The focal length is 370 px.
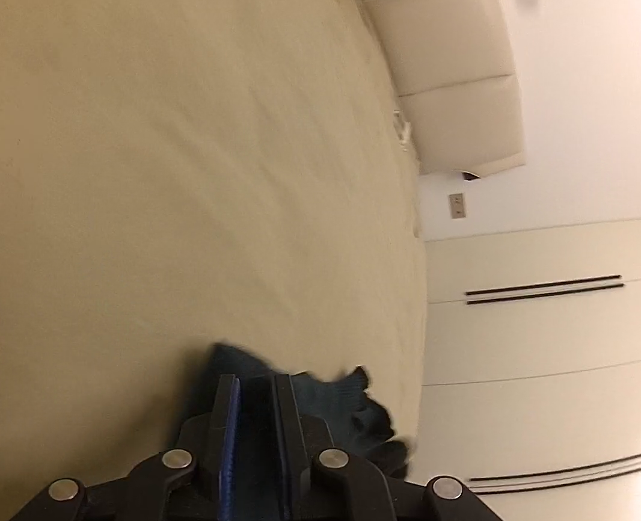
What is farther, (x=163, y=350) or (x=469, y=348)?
(x=469, y=348)

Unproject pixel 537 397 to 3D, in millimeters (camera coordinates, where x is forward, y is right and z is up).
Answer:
(1428, 1033, -589)

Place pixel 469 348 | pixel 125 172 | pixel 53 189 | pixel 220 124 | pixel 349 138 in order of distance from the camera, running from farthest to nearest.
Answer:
pixel 469 348 > pixel 349 138 > pixel 220 124 > pixel 125 172 > pixel 53 189

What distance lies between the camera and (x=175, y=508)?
0.201 feet

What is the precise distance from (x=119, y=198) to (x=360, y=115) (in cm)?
62.7

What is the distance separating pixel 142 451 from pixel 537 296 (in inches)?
82.47

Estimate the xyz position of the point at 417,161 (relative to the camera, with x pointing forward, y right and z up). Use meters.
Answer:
(1.725, 0.475, 0.477)

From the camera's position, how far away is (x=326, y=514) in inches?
2.59

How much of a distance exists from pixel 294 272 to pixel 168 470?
24.4 centimetres

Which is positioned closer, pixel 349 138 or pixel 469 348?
pixel 349 138

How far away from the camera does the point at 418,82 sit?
148.8cm

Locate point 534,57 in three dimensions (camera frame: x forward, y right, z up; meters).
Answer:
(1.404, 1.085, 0.991)

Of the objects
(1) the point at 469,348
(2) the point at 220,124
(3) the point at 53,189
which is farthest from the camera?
(1) the point at 469,348

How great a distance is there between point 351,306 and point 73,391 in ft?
1.19

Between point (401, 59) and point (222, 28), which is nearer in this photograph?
point (222, 28)

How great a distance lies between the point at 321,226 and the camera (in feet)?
1.27

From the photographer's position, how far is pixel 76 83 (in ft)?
0.41

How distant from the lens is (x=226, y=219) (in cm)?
22.4

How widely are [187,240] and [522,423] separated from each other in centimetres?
170.5

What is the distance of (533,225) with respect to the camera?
211.3cm

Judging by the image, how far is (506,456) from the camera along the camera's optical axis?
4.276ft

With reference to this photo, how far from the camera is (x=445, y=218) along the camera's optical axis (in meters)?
2.23

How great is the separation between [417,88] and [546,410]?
1.53 m
